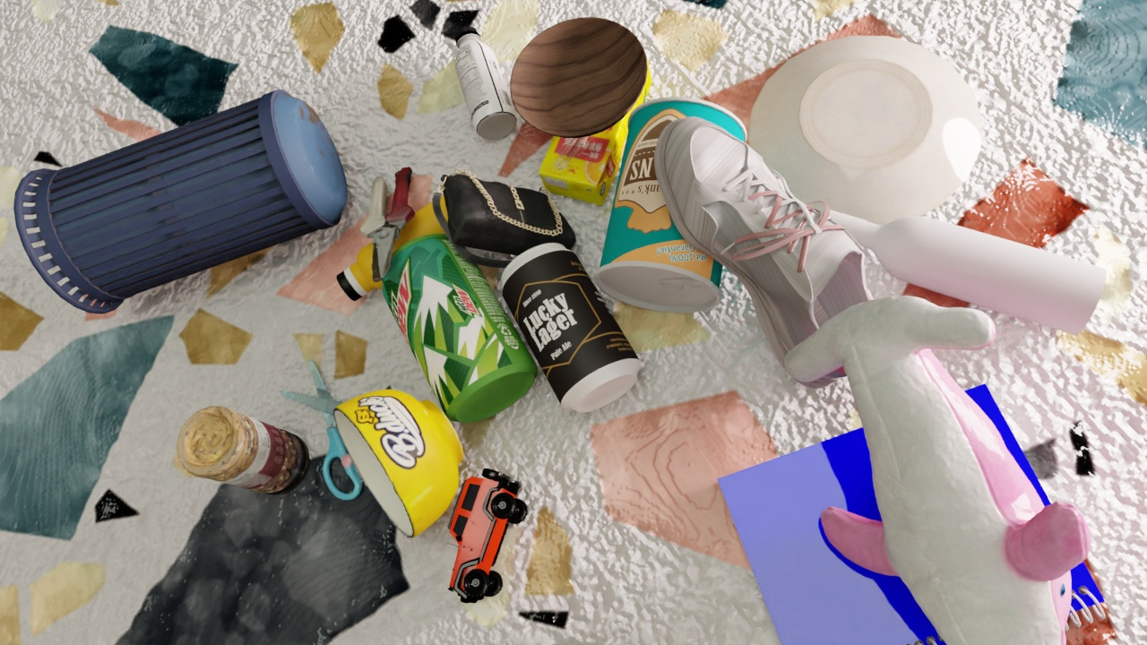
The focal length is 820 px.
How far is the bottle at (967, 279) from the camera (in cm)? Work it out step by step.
Endpoints: (830, 218), (1098, 302)
Real size: about 21.4 cm
Apparent size = sqrt((1098 - 830)^2 + (302 - 218)^2) = 281 px
Distance from the camera = focal length * real size / apparent size = 820 * 21.4 / 281 = 62.4 cm
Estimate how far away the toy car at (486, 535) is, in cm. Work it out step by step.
Endpoints: (505, 475), (462, 601)
Real size: about 10.4 cm
Apparent size = sqrt((505 - 462)^2 + (601 - 475)^2) = 133 px
Distance from the camera = focal length * real size / apparent size = 820 * 10.4 / 133 = 64.1 cm
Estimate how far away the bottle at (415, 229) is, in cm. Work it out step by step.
Endpoints: (343, 291), (434, 213)
Real size: about 10.8 cm
Apparent size = sqrt((434 - 343)^2 + (291 - 213)^2) = 120 px
Distance from the camera = focal length * real size / apparent size = 820 * 10.8 / 120 = 73.8 cm
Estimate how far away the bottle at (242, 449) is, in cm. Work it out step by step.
Endpoints: (178, 435), (307, 467)
Real size: about 10.9 cm
Apparent size = sqrt((307 - 178)^2 + (467 - 435)^2) = 133 px
Distance from the camera = focal length * real size / apparent size = 820 * 10.9 / 133 = 67.2 cm
